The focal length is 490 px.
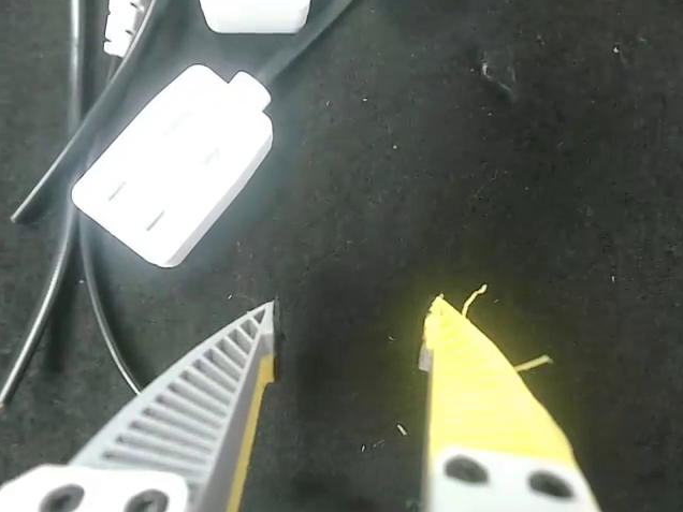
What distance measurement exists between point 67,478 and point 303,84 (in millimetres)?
125

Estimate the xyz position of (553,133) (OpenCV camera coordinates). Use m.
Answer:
(0.071, -0.041, 0.165)

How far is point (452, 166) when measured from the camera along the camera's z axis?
0.160m

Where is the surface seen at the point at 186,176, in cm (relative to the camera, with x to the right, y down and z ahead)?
(-4.1, -2.1, 12.7)

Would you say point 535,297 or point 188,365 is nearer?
point 188,365

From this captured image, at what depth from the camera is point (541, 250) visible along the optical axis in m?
0.163

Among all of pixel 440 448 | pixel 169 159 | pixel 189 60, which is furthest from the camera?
pixel 189 60

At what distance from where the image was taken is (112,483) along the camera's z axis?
69 mm

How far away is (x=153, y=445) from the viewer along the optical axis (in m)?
0.081

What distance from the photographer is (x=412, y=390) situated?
0.155 meters

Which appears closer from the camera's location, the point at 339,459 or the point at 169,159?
the point at 169,159

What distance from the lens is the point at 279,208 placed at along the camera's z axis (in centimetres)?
15.2

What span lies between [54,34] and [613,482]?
22.6cm

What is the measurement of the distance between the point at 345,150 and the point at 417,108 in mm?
28

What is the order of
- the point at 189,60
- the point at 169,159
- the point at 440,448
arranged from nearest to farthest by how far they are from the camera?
the point at 440,448, the point at 169,159, the point at 189,60

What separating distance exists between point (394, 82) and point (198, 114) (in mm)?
66

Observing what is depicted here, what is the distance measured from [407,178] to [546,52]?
65mm

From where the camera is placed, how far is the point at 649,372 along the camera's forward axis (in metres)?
0.165

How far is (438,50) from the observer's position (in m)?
0.161

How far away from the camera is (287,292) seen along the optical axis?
15.1cm

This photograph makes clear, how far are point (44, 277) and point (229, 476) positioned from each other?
9.4 centimetres

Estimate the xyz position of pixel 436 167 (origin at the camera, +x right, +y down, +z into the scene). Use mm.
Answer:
(31, -29, 159)
